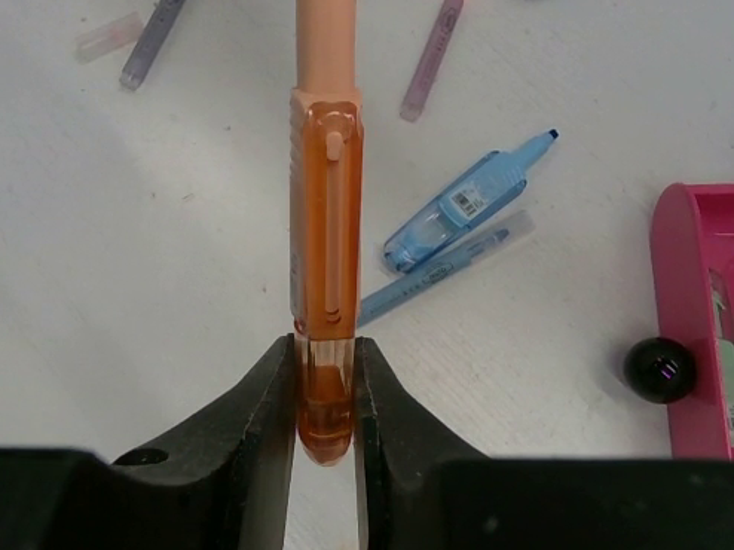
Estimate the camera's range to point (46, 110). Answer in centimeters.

32.6 cm

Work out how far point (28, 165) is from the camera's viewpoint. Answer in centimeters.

31.7 cm

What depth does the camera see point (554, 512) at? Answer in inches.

1.3 in

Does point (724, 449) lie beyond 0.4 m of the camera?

nope

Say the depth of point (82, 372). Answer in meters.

0.289 m

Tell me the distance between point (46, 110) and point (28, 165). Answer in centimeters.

3.4 cm

